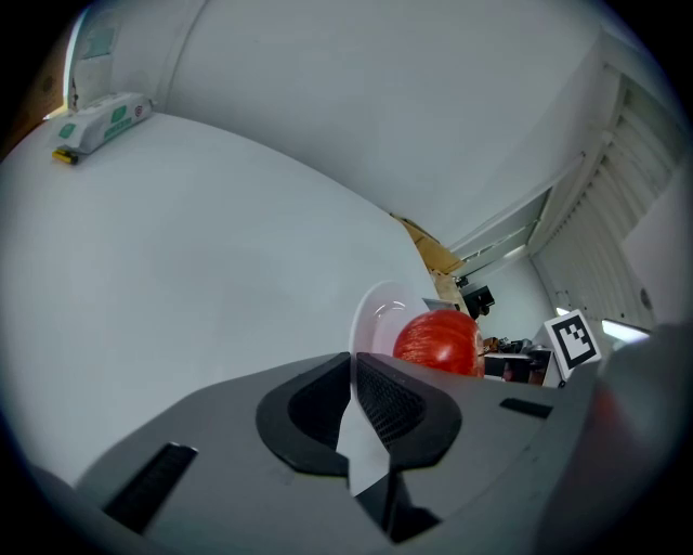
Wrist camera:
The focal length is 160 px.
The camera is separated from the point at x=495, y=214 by 41.8 inches.
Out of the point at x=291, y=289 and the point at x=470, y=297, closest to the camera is the point at x=291, y=289.
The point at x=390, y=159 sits 20.4 inches from the camera.
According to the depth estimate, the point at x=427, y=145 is 18.9 inches from the camera.
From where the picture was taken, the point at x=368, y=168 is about 20.9 inches away.
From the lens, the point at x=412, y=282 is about 15.9 inches away.
